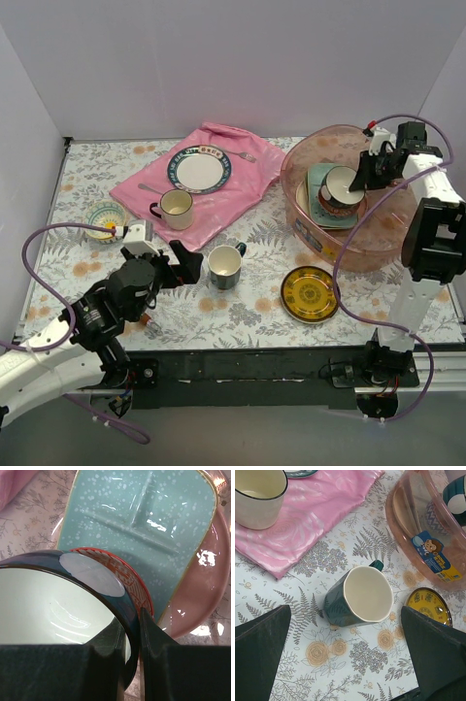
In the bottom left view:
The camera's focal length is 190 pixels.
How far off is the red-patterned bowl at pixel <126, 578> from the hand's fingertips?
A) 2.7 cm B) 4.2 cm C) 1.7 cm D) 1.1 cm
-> A) 2.7 cm
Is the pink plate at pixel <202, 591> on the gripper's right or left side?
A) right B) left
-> A) right
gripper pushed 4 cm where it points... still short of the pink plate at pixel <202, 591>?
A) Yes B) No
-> A) Yes
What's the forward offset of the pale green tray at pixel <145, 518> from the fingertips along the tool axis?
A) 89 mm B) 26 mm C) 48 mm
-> A) 89 mm
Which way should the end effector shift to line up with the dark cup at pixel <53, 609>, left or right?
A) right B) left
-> B) left
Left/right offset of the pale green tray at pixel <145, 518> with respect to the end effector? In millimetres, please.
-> right: 10 mm
